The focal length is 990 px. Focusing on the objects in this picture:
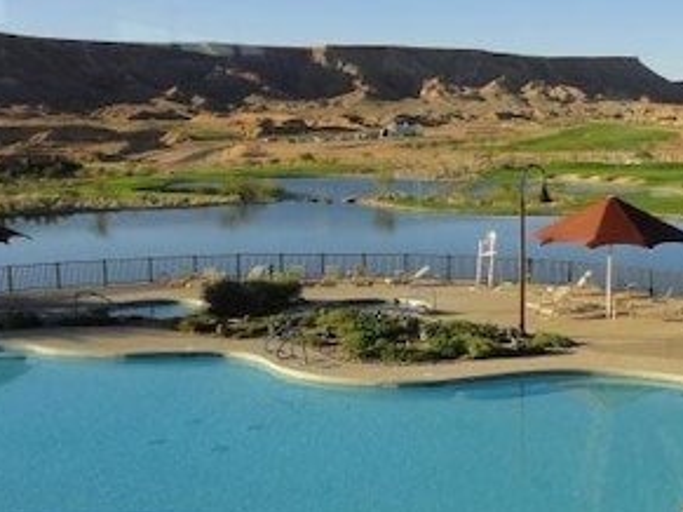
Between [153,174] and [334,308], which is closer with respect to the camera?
[334,308]

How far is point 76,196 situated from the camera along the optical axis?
52129 mm

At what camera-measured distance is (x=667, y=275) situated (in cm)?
2510

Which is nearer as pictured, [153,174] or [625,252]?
[625,252]

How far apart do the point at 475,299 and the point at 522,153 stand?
56.9m

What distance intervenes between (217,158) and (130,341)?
59900 millimetres

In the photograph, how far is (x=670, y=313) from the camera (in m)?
20.4

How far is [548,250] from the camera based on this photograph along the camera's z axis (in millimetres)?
32905

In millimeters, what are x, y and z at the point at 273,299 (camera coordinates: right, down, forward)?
(-1423, 954, 21789)

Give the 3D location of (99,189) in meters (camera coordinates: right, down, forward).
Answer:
(-12.99, -3.58, 56.69)

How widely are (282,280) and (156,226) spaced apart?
20666 millimetres

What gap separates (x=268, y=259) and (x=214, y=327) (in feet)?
34.8

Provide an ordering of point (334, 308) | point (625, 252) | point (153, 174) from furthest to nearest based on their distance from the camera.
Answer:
point (153, 174)
point (625, 252)
point (334, 308)

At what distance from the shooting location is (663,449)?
506 inches

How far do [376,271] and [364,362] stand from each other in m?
13.1

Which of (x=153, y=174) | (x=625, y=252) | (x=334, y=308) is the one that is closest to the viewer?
(x=334, y=308)

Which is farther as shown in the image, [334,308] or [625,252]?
[625,252]

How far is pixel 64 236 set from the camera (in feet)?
130

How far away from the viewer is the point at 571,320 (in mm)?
20143

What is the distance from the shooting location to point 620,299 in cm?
2209

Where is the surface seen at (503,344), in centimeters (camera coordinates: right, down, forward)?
(291, 158, 1753)

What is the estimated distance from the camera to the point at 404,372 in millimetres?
16295

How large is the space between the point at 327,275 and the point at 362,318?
6670 millimetres
